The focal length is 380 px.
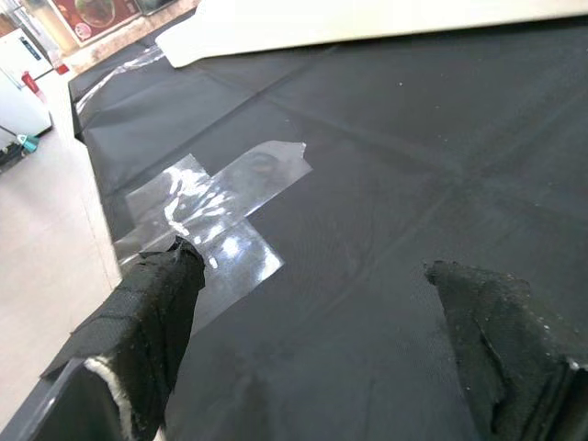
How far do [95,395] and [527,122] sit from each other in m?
0.21

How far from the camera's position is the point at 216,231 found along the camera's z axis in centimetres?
22.4

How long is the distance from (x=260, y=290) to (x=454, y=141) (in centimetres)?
13.0

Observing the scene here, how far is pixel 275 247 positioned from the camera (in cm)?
19.6

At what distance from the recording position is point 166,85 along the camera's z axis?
17.62 inches

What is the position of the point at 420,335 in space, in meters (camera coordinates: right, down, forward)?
(0.046, 0.042, 0.138)

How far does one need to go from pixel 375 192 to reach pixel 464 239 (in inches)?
2.11

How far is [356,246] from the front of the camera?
0.18m

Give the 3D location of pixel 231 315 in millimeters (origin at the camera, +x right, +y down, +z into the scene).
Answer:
(-31, 44, 176)

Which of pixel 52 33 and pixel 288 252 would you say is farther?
pixel 52 33

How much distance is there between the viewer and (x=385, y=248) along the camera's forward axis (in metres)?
0.17

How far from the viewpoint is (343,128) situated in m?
0.25

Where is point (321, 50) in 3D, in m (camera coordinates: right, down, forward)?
(0.022, -0.160, 0.346)

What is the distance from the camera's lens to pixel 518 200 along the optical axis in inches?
6.37

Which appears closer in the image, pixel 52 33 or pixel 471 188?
pixel 471 188

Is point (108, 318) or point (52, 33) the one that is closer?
point (108, 318)

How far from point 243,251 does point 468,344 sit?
0.14 m

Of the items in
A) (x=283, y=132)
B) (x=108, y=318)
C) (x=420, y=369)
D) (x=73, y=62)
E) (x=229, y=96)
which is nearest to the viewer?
(x=108, y=318)

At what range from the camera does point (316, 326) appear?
0.511 feet

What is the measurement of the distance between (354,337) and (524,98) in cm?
16.2

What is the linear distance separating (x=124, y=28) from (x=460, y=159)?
3.118 feet

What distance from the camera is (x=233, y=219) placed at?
0.739 ft

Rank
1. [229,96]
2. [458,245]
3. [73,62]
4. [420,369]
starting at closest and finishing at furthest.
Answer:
[420,369] → [458,245] → [229,96] → [73,62]
